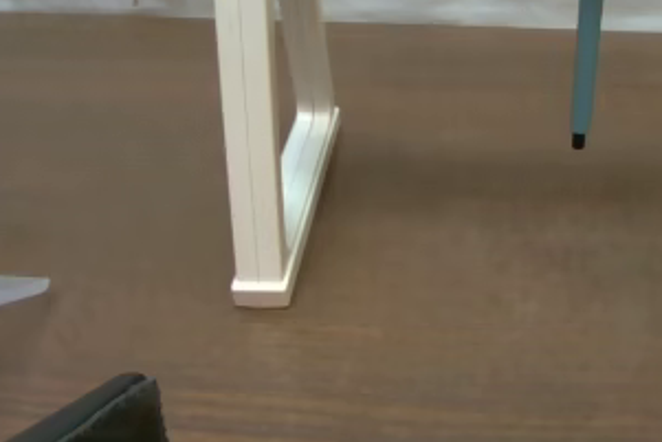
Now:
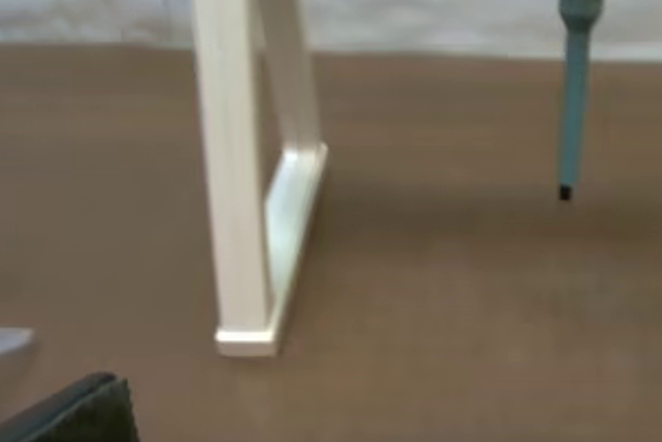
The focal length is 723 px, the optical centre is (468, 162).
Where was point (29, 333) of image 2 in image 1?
[47, 281]
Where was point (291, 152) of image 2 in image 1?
[305, 114]
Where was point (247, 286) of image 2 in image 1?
[262, 238]
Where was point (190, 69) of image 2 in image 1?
[205, 29]
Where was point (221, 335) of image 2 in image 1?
[236, 285]
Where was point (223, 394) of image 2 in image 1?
[238, 342]
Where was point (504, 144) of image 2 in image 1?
[515, 109]
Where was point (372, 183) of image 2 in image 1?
[384, 145]
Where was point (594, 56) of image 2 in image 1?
[605, 26]
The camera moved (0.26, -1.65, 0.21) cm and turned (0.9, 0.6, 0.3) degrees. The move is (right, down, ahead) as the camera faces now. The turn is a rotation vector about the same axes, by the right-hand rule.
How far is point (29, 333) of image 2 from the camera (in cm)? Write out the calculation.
Match in image 1: (47, 281)
Lens distortion: small
Corrected for the turn = (47, 281) rotated by (-0.9, -0.6, -0.3) degrees = (36, 296)
Shift in y = 296 − 333 = -37 px
Pixels from centre = 296 − 162 = 134 px
Depth = (focal length × move down − pixels from centre × move ahead) ÷ shift = (723 × (-1.65) − 134 × 0.21) ÷ (-37) = (-1192.95 − 28.14) ÷ (-37) = -1221.09 ÷ (-37) = 33.0 cm
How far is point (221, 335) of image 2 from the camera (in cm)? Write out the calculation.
Match in image 1: (236, 285)
Lens distortion: small
Corrected for the turn = (236, 285) rotated by (-0.9, -0.6, -0.3) degrees = (228, 298)
Shift in y = 298 − 335 = -37 px
Pixels from centre = 298 − 162 = 136 px
Depth = (focal length × move down − pixels from centre × move ahead) ÷ shift = (723 × (-1.65) − 136 × 0.21) ÷ (-37) = (-1192.95 − 28.56) ÷ (-37) = -1221.51 ÷ (-37) = 33.0 cm
